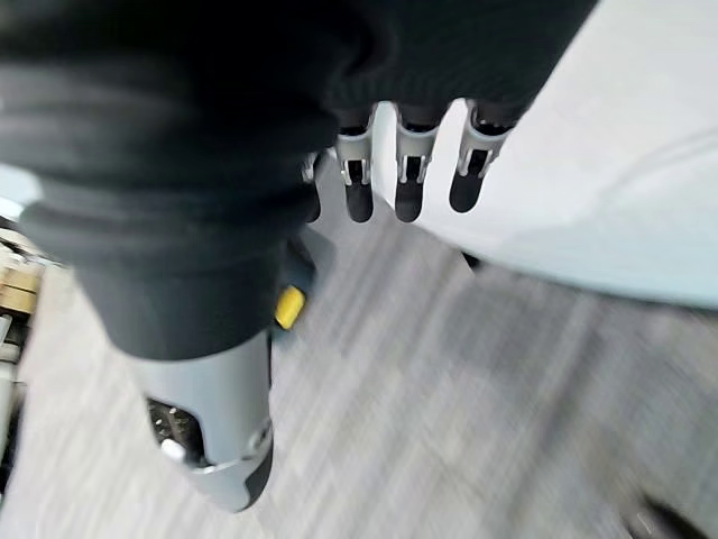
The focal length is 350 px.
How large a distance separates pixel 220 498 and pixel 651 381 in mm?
608

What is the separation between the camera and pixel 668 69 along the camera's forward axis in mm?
247

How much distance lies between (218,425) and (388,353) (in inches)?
28.51

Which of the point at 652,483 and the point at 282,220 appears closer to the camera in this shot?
the point at 282,220

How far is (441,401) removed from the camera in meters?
0.67

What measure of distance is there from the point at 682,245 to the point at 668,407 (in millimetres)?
360

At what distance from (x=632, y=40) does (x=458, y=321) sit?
0.51 m

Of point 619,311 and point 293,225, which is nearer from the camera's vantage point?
point 293,225

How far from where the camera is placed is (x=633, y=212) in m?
0.25

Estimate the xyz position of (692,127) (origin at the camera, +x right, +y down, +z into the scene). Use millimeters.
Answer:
(231, -105, 230)

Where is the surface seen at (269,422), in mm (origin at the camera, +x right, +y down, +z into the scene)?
(-22, 40, 102)

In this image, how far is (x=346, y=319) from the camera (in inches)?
35.21

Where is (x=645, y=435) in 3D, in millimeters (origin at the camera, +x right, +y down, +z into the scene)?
(408, 202, 475)

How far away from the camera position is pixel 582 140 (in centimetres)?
27.6

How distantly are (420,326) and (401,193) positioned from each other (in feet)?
1.98

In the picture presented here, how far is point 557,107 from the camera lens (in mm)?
296

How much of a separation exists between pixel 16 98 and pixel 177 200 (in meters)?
0.02

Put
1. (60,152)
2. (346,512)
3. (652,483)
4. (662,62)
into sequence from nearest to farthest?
(60,152), (662,62), (652,483), (346,512)

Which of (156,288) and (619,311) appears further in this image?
(619,311)

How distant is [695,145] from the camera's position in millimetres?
227

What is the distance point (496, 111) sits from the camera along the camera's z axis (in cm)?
10.7

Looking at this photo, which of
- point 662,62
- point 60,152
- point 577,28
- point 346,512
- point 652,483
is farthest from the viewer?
point 346,512

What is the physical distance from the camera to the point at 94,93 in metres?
0.04
